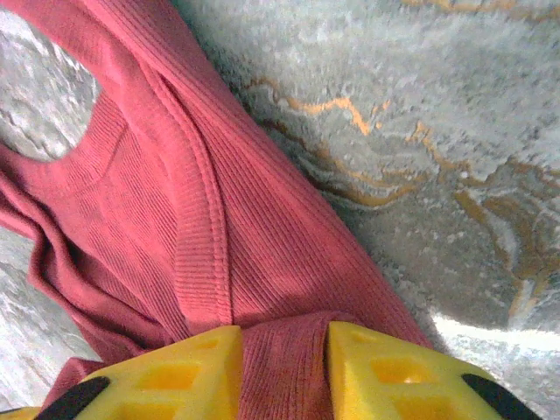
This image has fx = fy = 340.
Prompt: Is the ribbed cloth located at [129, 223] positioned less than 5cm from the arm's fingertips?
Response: no

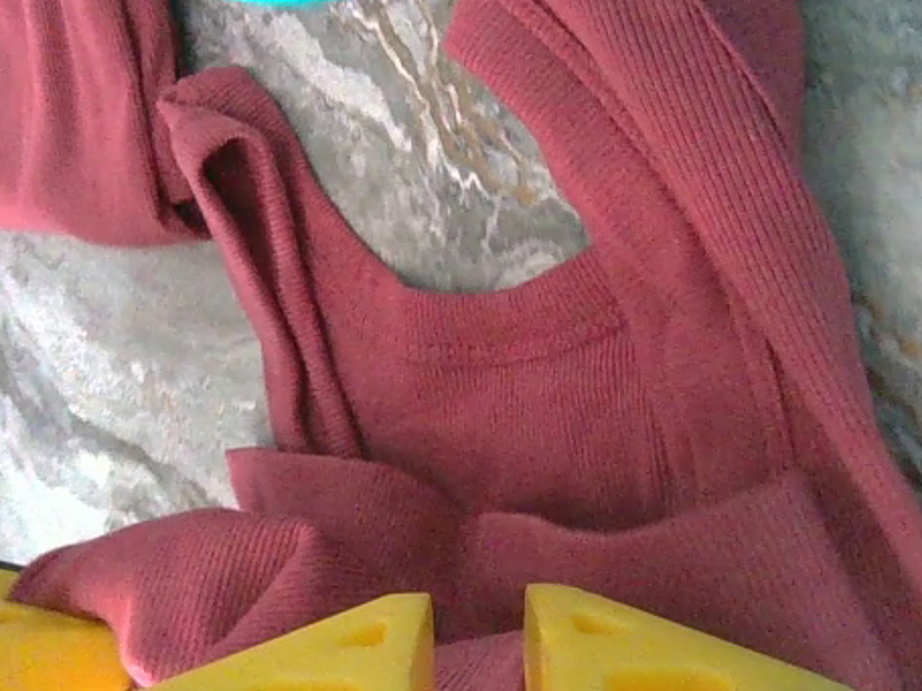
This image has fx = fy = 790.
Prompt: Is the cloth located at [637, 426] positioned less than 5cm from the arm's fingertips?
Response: no

